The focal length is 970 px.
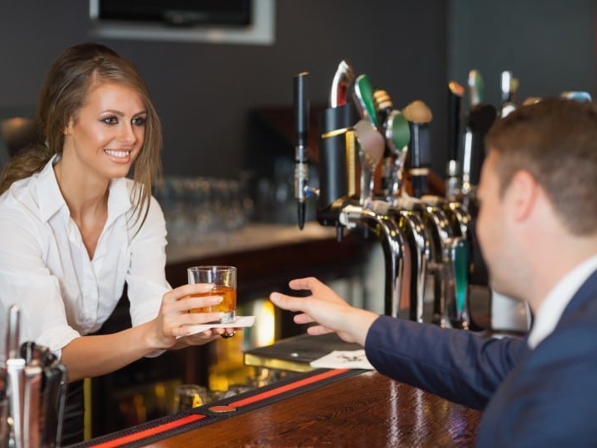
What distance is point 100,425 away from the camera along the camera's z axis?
357 centimetres

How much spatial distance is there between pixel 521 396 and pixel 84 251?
136 cm

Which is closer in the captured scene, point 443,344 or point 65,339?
point 443,344

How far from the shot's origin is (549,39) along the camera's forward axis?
21.6 ft

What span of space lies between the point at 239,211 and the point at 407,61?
7.56ft

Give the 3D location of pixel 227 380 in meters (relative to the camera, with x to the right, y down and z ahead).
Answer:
(-0.30, 0.65, 4.06)

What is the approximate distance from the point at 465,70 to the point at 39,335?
5390 millimetres

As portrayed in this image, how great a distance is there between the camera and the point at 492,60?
6896 mm

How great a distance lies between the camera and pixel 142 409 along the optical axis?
12.4 feet

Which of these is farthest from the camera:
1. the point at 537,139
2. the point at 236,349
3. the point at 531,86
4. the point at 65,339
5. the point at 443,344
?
the point at 531,86

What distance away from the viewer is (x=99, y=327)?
2.44 m

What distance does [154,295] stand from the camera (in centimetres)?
237

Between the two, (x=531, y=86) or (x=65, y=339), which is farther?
(x=531, y=86)

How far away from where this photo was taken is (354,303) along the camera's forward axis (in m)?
5.15

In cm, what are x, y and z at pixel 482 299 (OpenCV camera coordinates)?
(59, 24, 312)

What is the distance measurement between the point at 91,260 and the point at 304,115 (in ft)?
2.06

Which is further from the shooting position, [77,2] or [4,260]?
[77,2]

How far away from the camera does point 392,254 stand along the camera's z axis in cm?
236

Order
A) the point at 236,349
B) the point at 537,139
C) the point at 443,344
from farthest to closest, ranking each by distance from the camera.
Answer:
the point at 236,349 > the point at 443,344 > the point at 537,139

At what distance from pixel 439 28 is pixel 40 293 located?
5280 mm

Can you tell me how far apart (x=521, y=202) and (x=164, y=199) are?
336 centimetres

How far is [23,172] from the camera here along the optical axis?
2.34 m

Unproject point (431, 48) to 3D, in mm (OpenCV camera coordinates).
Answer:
(932, -1232, 6827)
